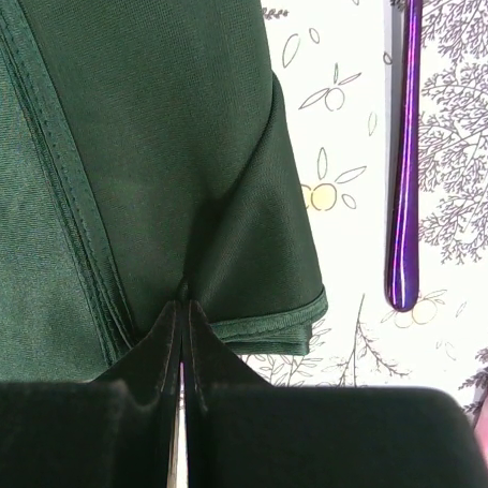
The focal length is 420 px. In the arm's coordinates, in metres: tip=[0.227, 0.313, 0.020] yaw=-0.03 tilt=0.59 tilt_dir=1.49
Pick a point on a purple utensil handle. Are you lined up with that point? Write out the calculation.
Purple utensil handle: pixel (402, 260)
Where the gripper would land: (182, 305)
Offset right in the image ≈ 0.079 m
Offset up in the image ≈ 0.017 m
Image right, in the arm's axes = (cos(yaw), sin(yaw)) = (cos(-0.03), sin(-0.03)) = (1.000, -0.030)
Image up, in the arm's axes = (-sin(yaw), cos(yaw)) = (0.030, 1.000)
Move = offset right × image right + offset up × image up = 0.079 × (1.000, -0.030) + 0.017 × (0.030, 1.000) = (0.080, 0.015) m
Goal = tip + move = (0.227, 0.313) + (0.080, 0.015) = (0.307, 0.328) m
Length of the move = √(0.080² + 0.015²) = 0.081 m
Lined up (within 0.02 m)? 0.081 ≥ 0.02, so no
